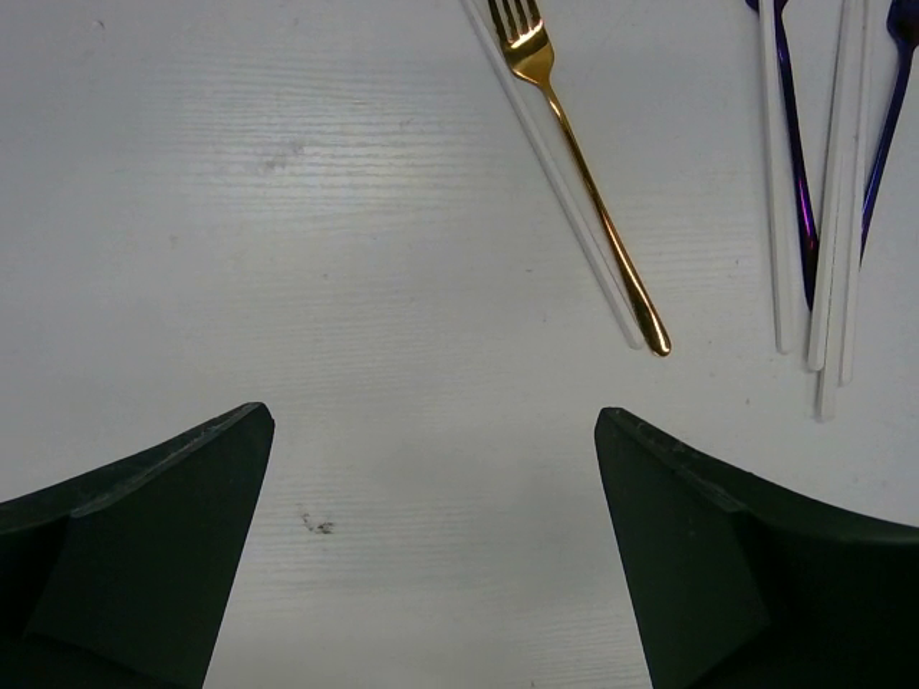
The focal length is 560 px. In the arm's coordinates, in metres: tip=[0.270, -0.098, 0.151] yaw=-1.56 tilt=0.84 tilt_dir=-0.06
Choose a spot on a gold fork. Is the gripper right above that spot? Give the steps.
Gold fork: at (582, 172)
Spot straight below the gripper: (421, 373)
Offset right in the picture ≈ 0.080 m
Offset up in the picture ≈ 0.101 m
Picture right, in the arm's axes = (cos(yaw), sin(yaw)) = (cos(-1.56), sin(-1.56)) = (0.011, -1.000)
Picture up, in the arm's axes = (-sin(yaw), cos(yaw)) = (1.000, 0.011)
Move = offset right · picture right + offset up · picture up = 0.080 · (0.011, -1.000) + 0.101 · (1.000, 0.011) = (0.102, -0.079) m
Goal = tip + move = (0.270, -0.098) + (0.102, -0.079) = (0.372, -0.177) m
Distance to move = √(0.102² + (-0.079)²) = 0.129 m
Lined up (within 0.02 m)? 0.129 ≥ 0.02, so no
